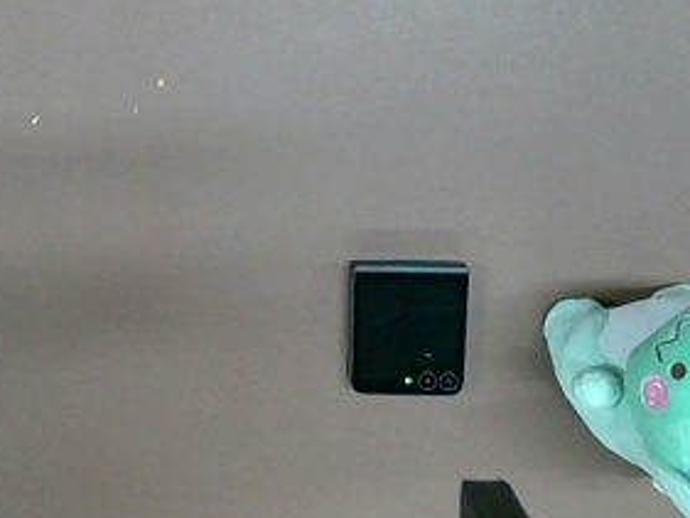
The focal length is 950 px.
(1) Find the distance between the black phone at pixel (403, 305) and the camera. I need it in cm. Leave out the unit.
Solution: 58.7
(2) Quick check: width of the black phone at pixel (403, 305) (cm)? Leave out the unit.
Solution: 7.1
